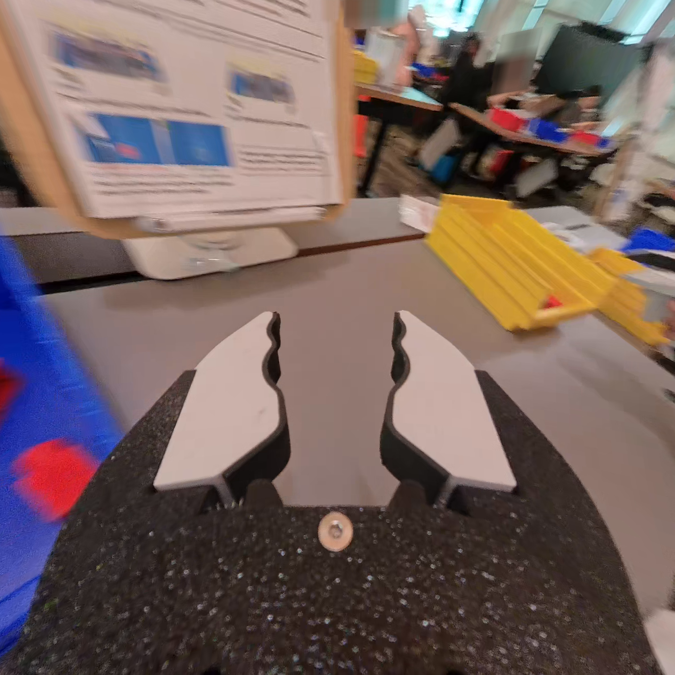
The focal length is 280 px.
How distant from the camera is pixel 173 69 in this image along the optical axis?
25.2 cm

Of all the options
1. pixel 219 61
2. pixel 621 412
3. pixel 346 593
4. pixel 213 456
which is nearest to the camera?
pixel 346 593

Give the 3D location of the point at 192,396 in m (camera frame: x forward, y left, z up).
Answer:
(0.080, 0.041, -0.017)

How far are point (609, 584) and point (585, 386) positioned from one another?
0.551 m

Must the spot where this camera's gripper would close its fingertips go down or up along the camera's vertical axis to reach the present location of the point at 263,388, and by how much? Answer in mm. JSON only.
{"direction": "down", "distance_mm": 26}

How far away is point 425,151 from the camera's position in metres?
3.070

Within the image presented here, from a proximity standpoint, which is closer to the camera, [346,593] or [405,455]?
[346,593]

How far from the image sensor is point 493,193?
3713 mm

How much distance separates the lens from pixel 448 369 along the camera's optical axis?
0.296 feet

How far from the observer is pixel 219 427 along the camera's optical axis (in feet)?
0.235

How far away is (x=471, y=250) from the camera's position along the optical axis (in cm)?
52.9

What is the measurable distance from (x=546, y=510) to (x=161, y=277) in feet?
1.380

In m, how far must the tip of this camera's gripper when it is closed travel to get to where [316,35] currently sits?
0.369

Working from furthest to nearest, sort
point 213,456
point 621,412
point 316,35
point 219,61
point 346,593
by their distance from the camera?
point 621,412, point 316,35, point 219,61, point 213,456, point 346,593

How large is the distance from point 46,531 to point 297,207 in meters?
0.377

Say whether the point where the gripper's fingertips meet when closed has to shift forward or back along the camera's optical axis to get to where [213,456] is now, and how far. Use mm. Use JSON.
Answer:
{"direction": "back", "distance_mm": 78}

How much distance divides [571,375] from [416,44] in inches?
95.21

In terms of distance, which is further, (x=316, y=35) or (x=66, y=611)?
(x=316, y=35)

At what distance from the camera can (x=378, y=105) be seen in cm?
179.1

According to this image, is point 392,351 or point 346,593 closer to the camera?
point 346,593

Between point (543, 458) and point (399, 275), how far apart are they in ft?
1.593

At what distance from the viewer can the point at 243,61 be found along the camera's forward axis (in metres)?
0.282

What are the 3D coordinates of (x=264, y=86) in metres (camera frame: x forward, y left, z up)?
(0.300, 0.077, 0.266)

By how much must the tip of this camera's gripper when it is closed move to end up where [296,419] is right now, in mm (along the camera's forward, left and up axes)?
(155, 43, -97)

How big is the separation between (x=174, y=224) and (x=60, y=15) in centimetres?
14.9

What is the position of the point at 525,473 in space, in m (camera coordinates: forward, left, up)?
(0.062, -0.041, -0.030)

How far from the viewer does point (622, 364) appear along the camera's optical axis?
533 mm
